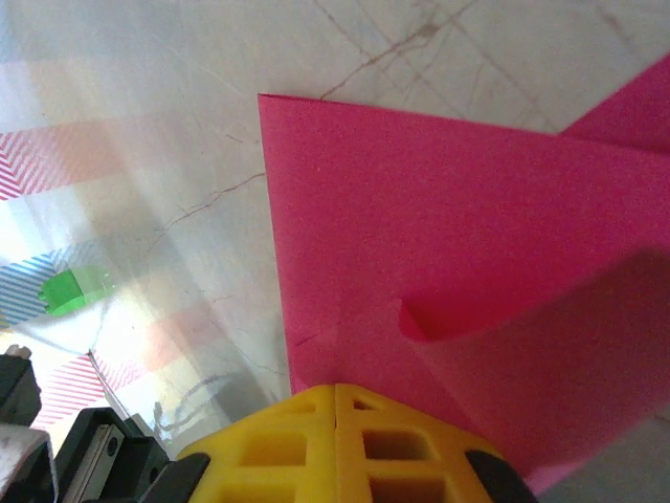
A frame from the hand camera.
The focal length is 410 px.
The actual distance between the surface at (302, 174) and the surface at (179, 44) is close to 0.048 metres.
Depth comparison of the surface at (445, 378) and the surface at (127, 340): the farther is the surface at (127, 340).
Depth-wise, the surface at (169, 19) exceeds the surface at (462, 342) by 0.030 metres.
